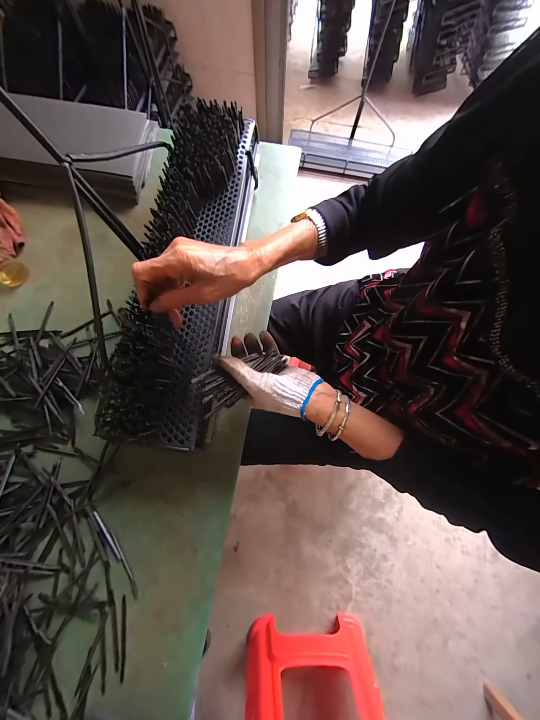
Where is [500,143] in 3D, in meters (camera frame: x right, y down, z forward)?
(0.164, -0.154, 0.176)

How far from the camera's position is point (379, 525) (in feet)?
3.228

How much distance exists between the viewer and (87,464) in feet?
1.411

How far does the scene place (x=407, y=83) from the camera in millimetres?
1569

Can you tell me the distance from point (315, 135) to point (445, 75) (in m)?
0.706

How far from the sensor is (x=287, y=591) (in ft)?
2.987

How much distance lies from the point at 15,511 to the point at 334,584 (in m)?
1.038

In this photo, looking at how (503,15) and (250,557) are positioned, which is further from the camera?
(503,15)

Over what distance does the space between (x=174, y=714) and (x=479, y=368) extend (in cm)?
61.6

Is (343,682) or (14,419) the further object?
(343,682)

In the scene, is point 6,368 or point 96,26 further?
point 96,26

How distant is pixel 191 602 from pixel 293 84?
7.488 ft

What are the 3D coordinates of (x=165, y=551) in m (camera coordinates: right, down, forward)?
(-0.172, 0.314, 0.406)

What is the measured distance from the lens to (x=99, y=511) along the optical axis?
1.349 feet

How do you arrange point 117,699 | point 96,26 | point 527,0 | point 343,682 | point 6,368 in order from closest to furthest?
point 117,699
point 6,368
point 96,26
point 343,682
point 527,0

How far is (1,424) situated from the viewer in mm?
445

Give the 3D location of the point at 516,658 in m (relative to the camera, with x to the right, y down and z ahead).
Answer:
(0.883, 1.067, 0.886)

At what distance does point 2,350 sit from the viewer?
0.470 m

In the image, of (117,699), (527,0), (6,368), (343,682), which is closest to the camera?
(117,699)

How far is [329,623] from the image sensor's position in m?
0.881

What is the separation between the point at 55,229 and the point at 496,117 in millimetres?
722

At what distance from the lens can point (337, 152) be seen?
122.9 centimetres

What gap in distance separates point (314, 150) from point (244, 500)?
1650 mm
